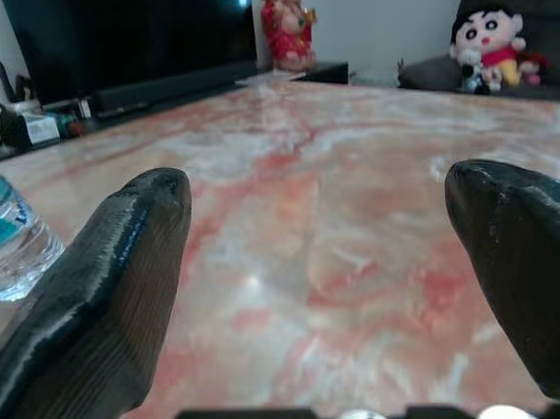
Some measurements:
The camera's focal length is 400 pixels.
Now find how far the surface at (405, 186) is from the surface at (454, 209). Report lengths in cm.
30.7 centimetres

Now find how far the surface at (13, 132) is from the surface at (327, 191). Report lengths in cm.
110.8 centimetres

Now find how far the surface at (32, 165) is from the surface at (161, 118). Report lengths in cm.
23.6 centimetres

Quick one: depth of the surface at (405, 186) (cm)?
39.5 centimetres

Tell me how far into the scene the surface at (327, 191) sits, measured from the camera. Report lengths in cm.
39.9 centimetres

